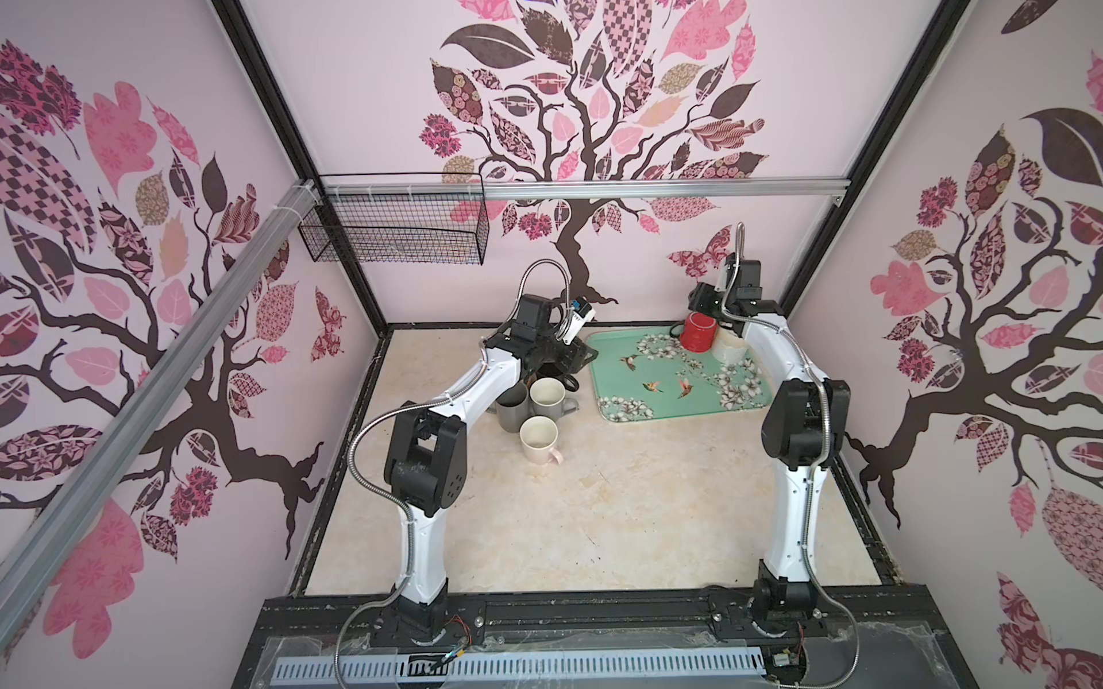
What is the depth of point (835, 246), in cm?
103.6
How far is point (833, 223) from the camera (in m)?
0.998
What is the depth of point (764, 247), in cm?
111.5
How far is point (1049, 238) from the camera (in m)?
0.581
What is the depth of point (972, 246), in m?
0.691
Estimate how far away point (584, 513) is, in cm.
88.5
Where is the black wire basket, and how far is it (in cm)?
(452, 210), 95.4 cm
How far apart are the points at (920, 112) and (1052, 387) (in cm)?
55.6
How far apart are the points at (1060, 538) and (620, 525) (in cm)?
64.8
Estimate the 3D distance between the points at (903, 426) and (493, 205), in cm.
100.2
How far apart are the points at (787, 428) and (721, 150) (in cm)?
63.2
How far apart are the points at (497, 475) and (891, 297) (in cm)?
91.4
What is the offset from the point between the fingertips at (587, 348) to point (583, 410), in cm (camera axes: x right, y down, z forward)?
-0.3, 15.1, 11.7
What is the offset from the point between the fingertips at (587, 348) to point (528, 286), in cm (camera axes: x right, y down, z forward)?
-11.7, -10.3, -18.4
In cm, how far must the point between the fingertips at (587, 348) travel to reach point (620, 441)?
24.3
